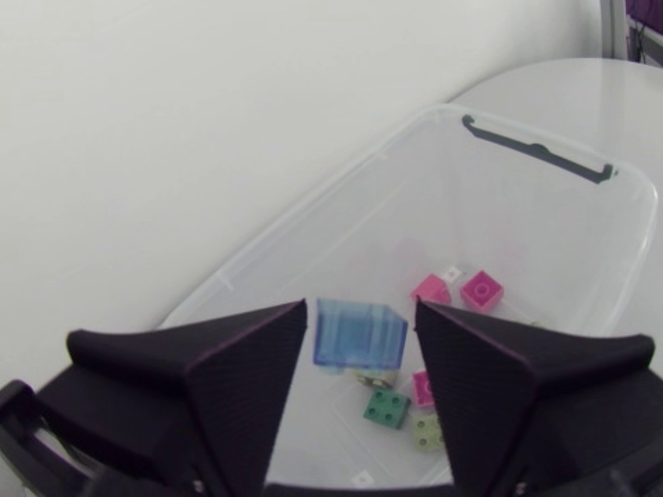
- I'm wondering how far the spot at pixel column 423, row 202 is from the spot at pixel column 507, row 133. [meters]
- 0.094 meters.
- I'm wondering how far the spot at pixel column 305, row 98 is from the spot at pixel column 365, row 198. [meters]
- 0.276 meters.
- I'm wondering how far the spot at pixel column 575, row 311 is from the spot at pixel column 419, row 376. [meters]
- 0.167 meters.
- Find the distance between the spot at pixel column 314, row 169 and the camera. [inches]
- 19.5 inches.
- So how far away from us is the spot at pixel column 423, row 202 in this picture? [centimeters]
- 25.7 centimeters.
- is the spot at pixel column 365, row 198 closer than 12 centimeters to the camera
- No.
